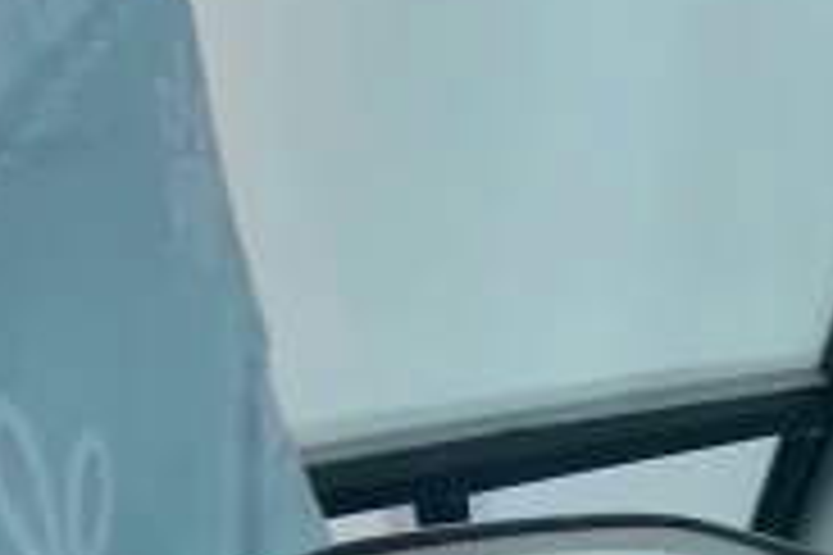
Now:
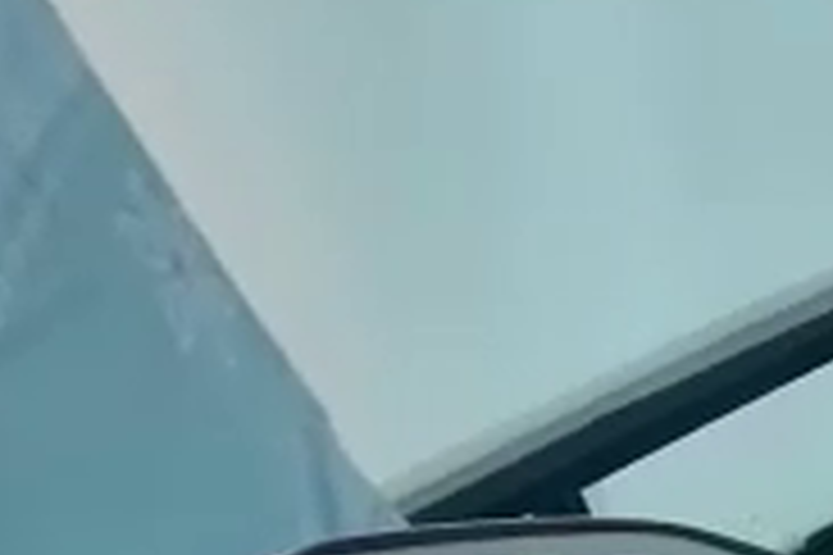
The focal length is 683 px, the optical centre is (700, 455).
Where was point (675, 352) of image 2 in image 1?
[598, 391]
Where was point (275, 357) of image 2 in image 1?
[238, 268]
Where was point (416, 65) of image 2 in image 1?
[455, 45]
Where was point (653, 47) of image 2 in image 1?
[672, 106]
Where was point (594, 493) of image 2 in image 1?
[477, 503]
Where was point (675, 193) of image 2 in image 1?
[647, 244]
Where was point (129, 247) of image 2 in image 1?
[158, 111]
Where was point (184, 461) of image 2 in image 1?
[147, 331]
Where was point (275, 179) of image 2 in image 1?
[283, 101]
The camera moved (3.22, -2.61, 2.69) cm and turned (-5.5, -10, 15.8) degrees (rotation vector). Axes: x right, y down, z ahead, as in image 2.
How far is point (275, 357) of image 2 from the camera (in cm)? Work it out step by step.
In image 1: (238, 268)
Lens distortion: too large to triangulate
Estimated depth ≈ 55.6 cm
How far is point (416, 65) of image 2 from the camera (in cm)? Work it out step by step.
In image 1: (455, 45)
Lens distortion: too large to triangulate
Estimated depth ≈ 75.1 cm
